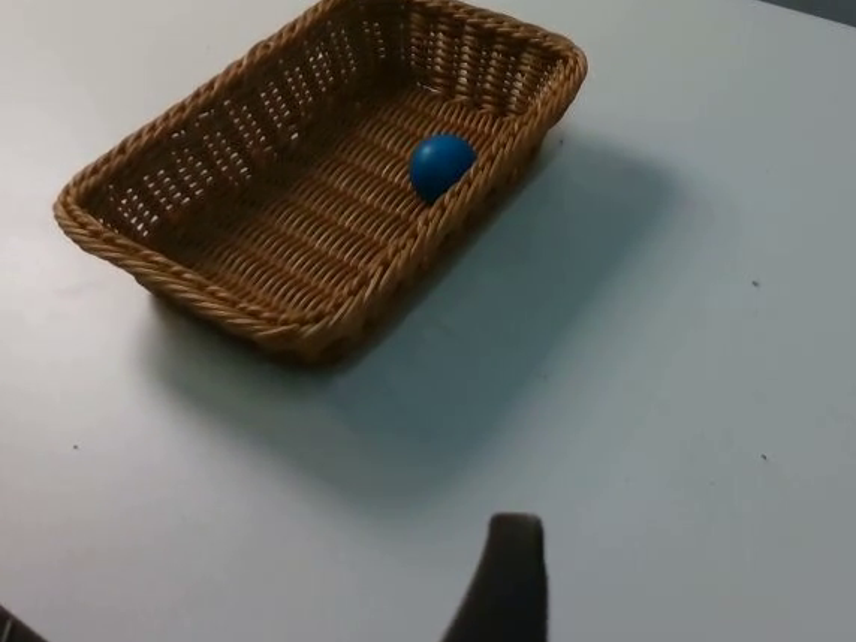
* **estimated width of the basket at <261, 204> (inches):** 7.3
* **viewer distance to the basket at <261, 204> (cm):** 58.0
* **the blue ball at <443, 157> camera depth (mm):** 548
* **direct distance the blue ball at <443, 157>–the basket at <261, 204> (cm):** 12.3
